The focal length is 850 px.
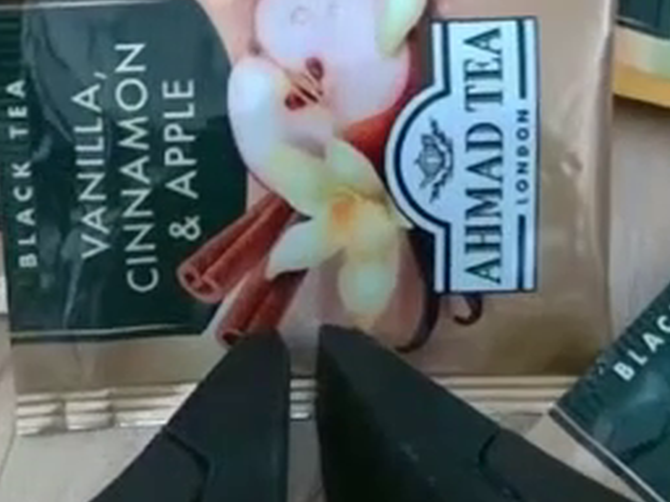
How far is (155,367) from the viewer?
0.098 meters

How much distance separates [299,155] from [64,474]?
1.77 inches

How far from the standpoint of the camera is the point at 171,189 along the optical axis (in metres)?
0.096

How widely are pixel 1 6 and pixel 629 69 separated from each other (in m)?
0.080

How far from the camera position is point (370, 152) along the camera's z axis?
9.7 centimetres

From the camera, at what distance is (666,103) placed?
0.114 meters

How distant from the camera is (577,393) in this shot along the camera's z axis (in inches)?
3.87

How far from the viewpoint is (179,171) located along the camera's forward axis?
96 millimetres

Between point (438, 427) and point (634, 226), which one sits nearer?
point (438, 427)

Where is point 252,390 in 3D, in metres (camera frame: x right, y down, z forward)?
(-0.009, 0.014, 0.085)

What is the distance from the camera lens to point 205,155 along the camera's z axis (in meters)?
0.096

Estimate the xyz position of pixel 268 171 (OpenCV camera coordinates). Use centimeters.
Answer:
(-0.8, -0.9, 9.7)

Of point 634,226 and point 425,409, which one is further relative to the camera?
point 634,226

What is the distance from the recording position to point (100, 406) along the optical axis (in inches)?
3.79

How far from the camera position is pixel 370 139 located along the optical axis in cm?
9.7

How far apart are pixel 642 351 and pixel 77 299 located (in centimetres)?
6.4

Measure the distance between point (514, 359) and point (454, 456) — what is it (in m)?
0.031

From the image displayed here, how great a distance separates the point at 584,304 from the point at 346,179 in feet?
0.100

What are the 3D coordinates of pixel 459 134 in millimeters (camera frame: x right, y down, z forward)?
(13, -13, 97)
